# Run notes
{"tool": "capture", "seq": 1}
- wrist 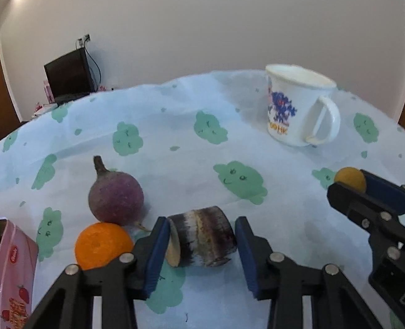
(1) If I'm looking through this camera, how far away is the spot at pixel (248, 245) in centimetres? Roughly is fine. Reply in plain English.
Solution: The camera is 9 centimeters from the spot at pixel (248, 245).
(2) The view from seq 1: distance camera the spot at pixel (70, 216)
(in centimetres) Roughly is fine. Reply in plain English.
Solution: Roughly 16 centimeters.
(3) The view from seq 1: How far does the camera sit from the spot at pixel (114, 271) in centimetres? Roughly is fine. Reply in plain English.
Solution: I'd estimate 6 centimeters.
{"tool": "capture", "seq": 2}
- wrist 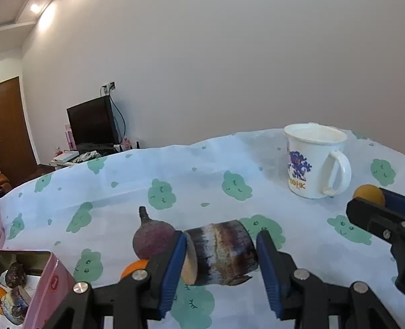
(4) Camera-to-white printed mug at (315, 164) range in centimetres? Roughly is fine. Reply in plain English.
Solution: Close to 25 centimeters.
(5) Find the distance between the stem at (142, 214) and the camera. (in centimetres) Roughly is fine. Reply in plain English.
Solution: Somewhere near 20 centimeters.
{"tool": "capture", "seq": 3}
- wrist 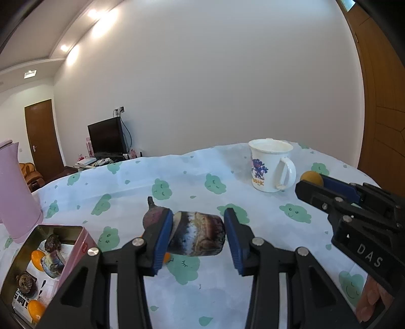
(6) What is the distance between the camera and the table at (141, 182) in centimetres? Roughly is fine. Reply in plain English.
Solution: I'd say 35 centimeters.
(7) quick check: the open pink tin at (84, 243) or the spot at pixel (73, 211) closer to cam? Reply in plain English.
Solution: The open pink tin at (84, 243) is the nearer one.
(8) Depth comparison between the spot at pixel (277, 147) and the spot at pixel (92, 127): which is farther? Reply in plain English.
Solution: Farther: the spot at pixel (92, 127)
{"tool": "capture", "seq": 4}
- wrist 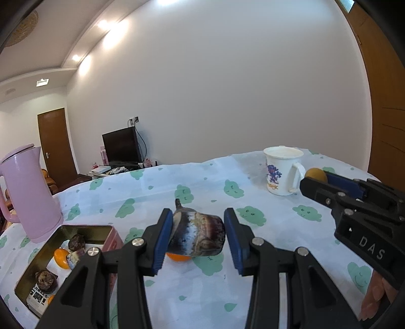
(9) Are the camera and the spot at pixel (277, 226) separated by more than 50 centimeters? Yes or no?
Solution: No.
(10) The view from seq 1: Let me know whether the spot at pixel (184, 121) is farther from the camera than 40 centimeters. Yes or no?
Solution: No.
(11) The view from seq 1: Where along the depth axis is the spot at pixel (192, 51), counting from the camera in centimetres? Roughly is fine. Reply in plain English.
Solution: 106 centimeters.
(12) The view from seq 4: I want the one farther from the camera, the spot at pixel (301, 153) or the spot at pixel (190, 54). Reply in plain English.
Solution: The spot at pixel (190, 54) is farther.
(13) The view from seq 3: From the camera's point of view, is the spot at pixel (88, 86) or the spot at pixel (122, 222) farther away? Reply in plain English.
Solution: The spot at pixel (88, 86) is deeper.
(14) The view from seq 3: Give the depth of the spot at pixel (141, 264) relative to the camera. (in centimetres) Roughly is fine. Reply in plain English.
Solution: Estimated at 6 centimeters.
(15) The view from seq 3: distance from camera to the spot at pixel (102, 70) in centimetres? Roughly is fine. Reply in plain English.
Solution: 143 centimeters.
